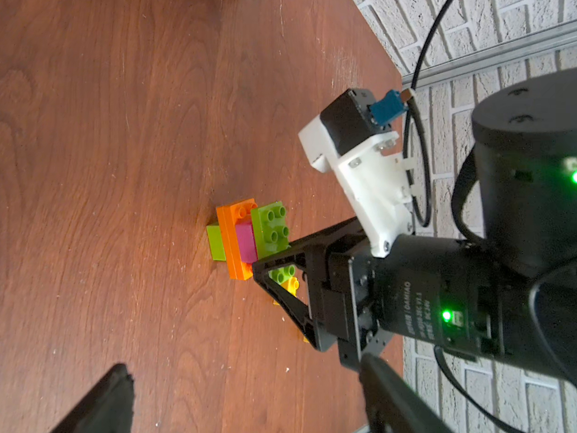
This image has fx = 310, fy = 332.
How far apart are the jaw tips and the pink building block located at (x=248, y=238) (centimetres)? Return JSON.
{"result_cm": 17.5}
